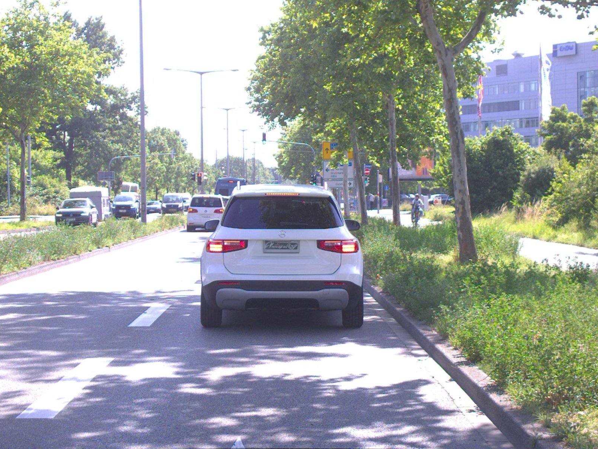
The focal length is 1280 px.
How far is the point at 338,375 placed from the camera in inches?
422

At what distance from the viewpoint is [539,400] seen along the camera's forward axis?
27.0 feet

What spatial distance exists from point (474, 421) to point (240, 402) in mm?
1758

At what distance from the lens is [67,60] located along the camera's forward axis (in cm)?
6965

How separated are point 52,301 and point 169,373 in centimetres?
790

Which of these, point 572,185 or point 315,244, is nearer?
point 315,244

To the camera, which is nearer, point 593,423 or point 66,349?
point 593,423

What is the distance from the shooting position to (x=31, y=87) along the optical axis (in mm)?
67825

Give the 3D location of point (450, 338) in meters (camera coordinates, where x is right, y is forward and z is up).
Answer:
(1.44, 12.23, -1.07)

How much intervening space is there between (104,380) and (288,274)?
350 cm

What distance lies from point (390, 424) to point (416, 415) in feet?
1.05

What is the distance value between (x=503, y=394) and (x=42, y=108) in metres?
64.0

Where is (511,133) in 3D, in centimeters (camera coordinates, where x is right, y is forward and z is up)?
(1160, 7015, 496)

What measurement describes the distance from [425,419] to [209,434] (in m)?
1.55

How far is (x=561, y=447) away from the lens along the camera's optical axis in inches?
281

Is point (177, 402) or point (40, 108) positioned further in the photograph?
point (40, 108)

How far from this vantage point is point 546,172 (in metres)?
57.8

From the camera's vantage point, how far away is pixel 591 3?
978 inches

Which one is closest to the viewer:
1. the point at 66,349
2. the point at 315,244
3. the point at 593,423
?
the point at 593,423

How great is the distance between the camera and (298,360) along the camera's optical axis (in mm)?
11824

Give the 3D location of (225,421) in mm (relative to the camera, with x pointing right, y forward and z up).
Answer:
(-492, 8568, -1306)

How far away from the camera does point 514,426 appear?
8047mm

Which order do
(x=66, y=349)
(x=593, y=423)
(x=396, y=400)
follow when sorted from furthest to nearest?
1. (x=66, y=349)
2. (x=396, y=400)
3. (x=593, y=423)
